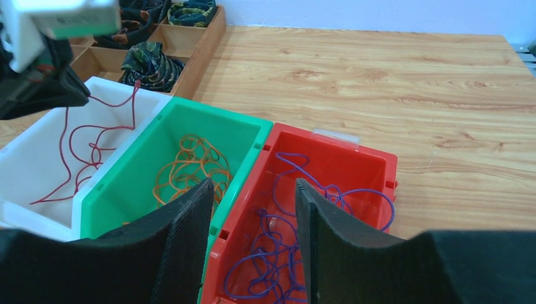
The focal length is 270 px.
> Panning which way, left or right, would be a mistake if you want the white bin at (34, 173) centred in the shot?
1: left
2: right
2
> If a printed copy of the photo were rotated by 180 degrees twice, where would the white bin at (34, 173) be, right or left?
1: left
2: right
1
